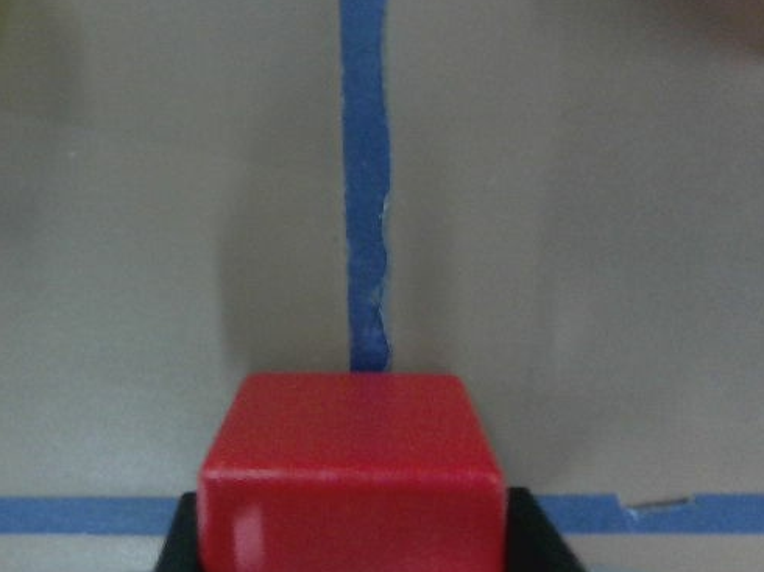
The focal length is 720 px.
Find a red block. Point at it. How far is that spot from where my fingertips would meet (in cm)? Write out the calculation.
Where the fingertips would meet: at (354, 531), depth ≈ 16.0 cm
Red block: at (353, 487), depth ≈ 11.2 cm
Ahead = object depth − fingertip depth = 11.2 − 16.0 = -4.8 cm
Right of the fingertips ≈ -0.3 cm
Down from the fingertips ≈ -2.5 cm
Distance = √(ahead² + right² + down²) = √((-4.8)² + (-0.3)² + (-2.5)²) = 5.4 cm
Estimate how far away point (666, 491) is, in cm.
16.2
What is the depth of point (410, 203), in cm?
15.5
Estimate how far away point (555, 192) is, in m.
0.152
